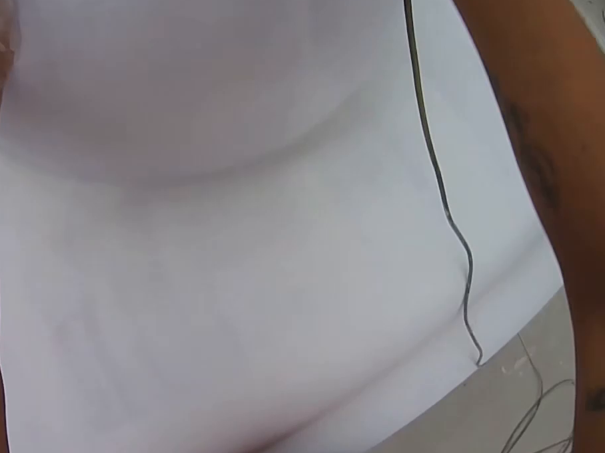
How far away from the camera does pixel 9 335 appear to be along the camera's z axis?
1.448 feet

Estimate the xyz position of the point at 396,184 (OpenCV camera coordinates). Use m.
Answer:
(0.138, -0.060, 0.579)

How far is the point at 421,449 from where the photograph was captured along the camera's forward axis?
135.6 centimetres

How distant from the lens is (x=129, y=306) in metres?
0.498

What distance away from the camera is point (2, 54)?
0.790 ft

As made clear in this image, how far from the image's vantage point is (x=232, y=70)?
0.381 metres

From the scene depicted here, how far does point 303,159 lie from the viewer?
53.1 centimetres

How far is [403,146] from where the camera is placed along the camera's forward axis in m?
0.570

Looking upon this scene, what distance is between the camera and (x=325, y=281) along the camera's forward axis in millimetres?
579

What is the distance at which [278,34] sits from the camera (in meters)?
0.350
